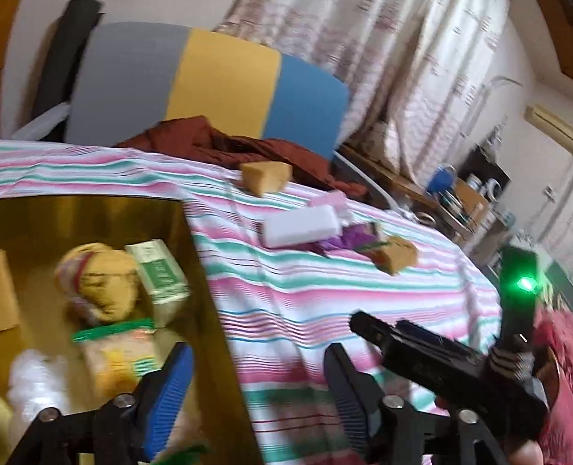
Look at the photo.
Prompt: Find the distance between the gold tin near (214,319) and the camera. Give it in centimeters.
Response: The depth is 16.5 centimeters.

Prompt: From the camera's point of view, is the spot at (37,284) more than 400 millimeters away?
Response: No.

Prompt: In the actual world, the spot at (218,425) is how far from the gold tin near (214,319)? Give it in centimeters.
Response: The distance is about 6.9 centimeters.

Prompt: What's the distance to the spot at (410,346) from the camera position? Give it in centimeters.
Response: It's about 13.5 centimeters away.

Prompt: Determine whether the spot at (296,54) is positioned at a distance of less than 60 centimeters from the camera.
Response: No.

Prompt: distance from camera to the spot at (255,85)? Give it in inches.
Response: About 38.2 inches.

